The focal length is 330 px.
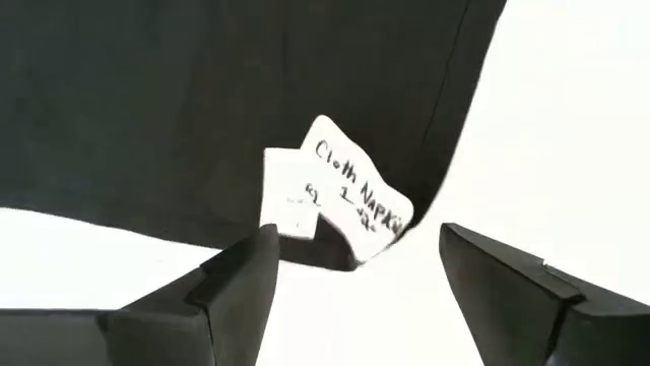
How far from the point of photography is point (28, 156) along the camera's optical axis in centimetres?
14.7

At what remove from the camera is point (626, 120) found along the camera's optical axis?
14.7 centimetres

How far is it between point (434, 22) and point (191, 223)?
0.14 meters

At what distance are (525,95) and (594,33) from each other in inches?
1.41

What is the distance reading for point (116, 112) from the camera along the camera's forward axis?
14.3cm

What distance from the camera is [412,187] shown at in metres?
0.15

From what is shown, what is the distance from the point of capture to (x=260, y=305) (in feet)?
0.29

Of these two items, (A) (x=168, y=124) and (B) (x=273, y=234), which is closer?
(B) (x=273, y=234)

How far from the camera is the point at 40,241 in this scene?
0.16m

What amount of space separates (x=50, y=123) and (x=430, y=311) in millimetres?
202

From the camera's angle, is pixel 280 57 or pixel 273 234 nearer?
pixel 273 234

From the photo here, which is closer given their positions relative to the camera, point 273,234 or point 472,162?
point 273,234

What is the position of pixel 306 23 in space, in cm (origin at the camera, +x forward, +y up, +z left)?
(13.5, 6.7, 0.9)

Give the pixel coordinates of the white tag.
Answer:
[340, 198]

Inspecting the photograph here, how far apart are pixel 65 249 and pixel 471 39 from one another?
21.2 cm

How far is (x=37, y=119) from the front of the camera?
143mm

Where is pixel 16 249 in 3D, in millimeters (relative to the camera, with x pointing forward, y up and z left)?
(159, -31, 152)

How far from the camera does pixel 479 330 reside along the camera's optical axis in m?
0.08
